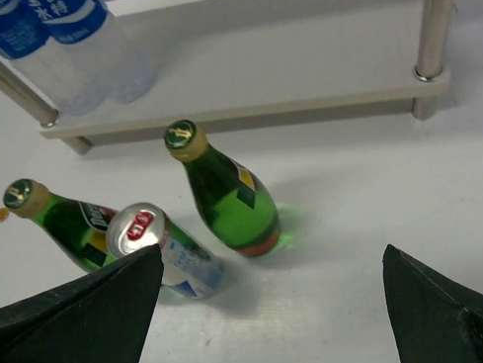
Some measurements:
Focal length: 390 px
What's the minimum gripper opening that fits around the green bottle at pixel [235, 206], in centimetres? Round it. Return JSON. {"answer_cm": 5}
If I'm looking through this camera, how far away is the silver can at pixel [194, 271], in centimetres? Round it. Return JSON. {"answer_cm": 36}
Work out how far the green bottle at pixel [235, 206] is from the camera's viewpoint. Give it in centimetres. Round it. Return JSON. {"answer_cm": 33}
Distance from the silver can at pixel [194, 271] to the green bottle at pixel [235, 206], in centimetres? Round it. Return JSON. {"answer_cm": 8}
